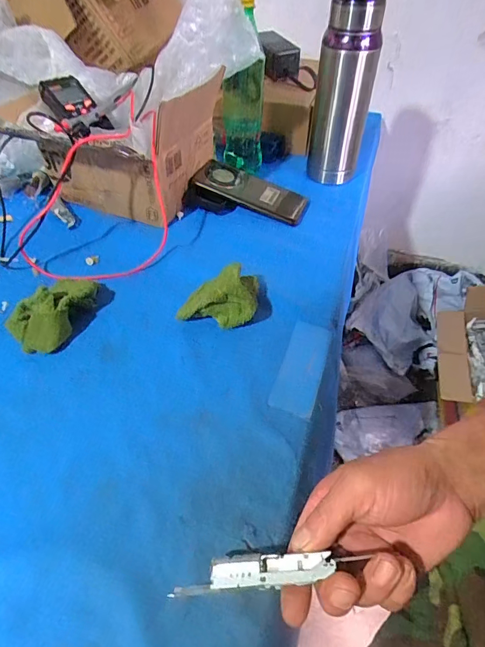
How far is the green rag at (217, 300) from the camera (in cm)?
43.4
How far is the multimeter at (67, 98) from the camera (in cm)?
58.1
